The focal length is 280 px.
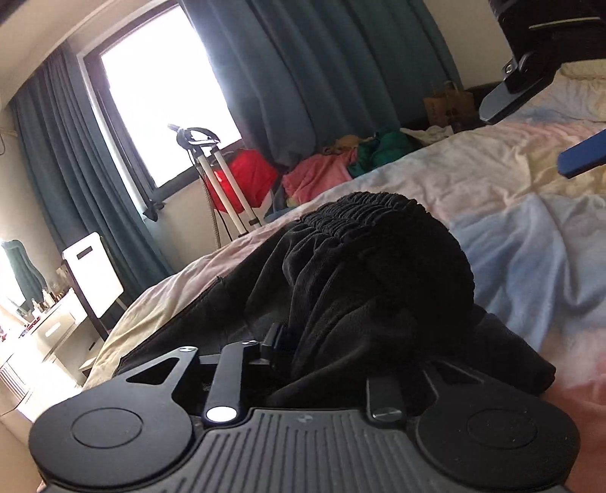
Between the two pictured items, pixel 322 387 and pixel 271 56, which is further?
pixel 271 56

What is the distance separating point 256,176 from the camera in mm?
1296

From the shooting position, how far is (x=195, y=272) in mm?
572

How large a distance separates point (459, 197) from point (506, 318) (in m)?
0.260

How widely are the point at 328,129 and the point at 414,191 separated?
124.2 cm

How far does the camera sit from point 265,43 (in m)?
1.279

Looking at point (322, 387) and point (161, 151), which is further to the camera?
point (161, 151)

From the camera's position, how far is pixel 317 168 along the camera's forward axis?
135.6 cm

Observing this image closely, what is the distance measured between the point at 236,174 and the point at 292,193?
11.93 inches

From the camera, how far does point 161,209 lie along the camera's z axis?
1711 mm

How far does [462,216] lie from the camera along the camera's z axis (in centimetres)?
33.4

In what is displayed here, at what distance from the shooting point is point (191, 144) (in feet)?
3.422

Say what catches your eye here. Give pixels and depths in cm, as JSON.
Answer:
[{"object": "bed", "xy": [511, 212], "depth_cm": 28.1}]

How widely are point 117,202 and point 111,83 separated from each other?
0.913 metres

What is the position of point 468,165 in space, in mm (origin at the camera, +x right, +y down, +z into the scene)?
(315, -192, 465)

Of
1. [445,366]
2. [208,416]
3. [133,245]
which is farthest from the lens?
[133,245]

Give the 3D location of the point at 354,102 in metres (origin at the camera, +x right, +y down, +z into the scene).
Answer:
(0.277, -0.951, 1.464)

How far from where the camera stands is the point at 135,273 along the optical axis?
1.730m
